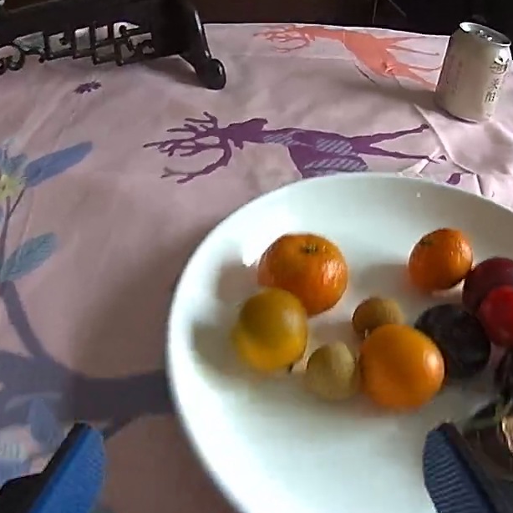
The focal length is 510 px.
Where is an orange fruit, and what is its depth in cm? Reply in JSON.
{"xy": [305, 266], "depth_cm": 24.8}
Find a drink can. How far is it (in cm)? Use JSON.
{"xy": [477, 58], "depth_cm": 41.5}
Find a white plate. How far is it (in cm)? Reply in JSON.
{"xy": [328, 480], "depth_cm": 20.8}
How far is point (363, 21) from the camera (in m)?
1.062
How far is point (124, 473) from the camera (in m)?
0.209
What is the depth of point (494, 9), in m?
0.992
